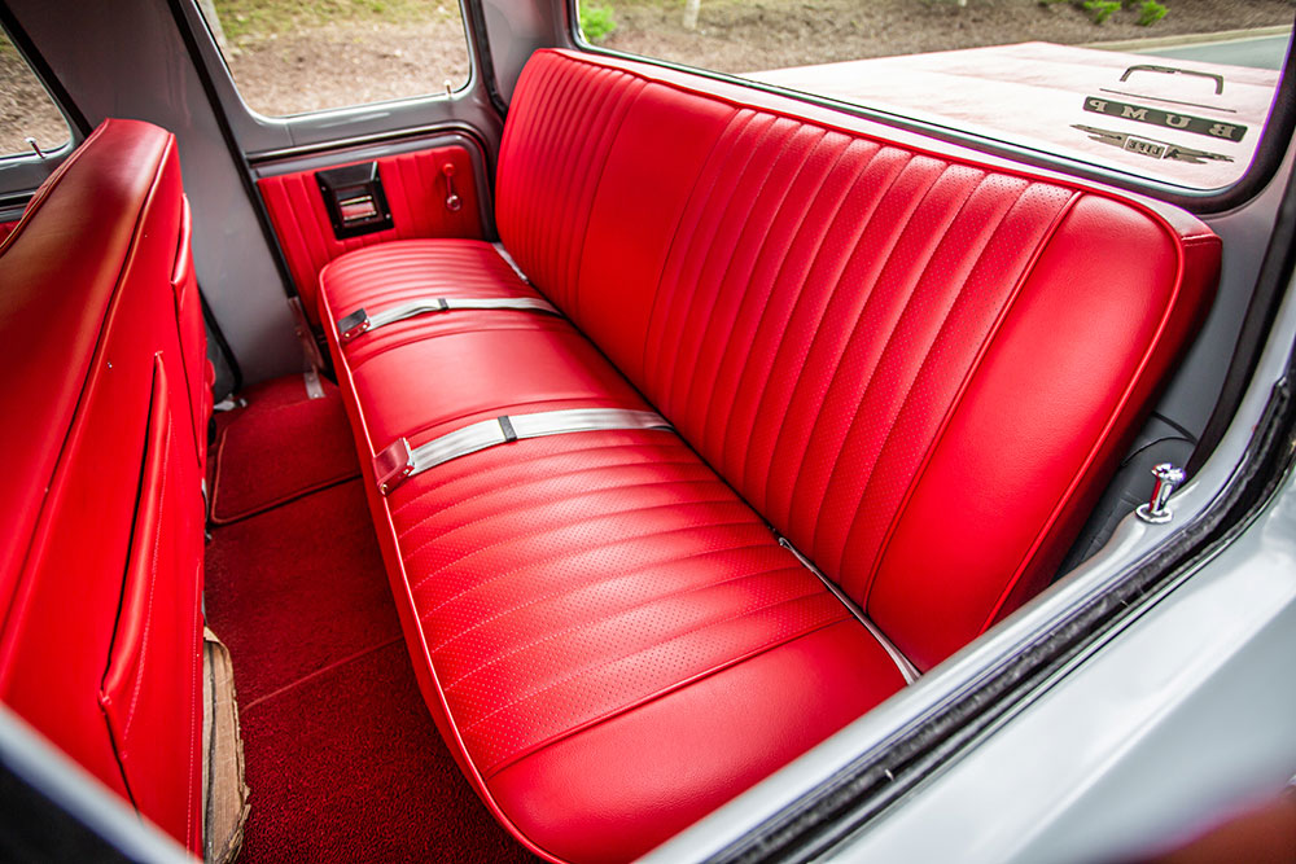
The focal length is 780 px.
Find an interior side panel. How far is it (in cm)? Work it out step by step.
Position in the image: (407, 194)
Opposite edges: (275, 231), (477, 181)
Span in the image = √((477 - 275)² + (231 - 181)²) = 208 px
True span ≈ 59.3 cm
Depth = focal length · true span / span in the image = 780 · 59.3 / 208 = 222.4 cm
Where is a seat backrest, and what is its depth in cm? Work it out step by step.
Position in the image: (854, 320)
Opposite edges: (507, 128), (1113, 465)
Span in the image = √((1113 - 507)² + (465 - 128)²) = 693 px
True span ≈ 96.4 cm
Depth = focal length · true span / span in the image = 780 · 96.4 / 693 = 108.5 cm
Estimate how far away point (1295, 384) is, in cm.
80.0
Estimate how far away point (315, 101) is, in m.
2.10
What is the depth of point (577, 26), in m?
2.22
